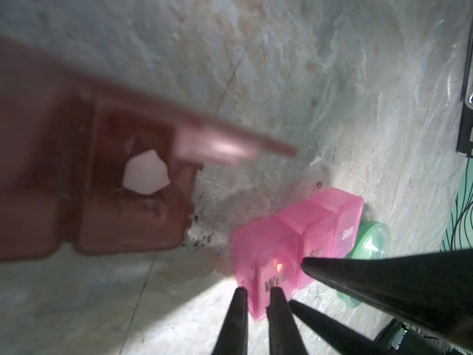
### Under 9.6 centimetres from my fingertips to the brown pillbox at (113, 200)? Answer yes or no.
yes

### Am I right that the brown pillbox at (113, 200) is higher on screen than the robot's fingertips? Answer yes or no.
yes

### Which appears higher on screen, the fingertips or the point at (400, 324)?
the fingertips

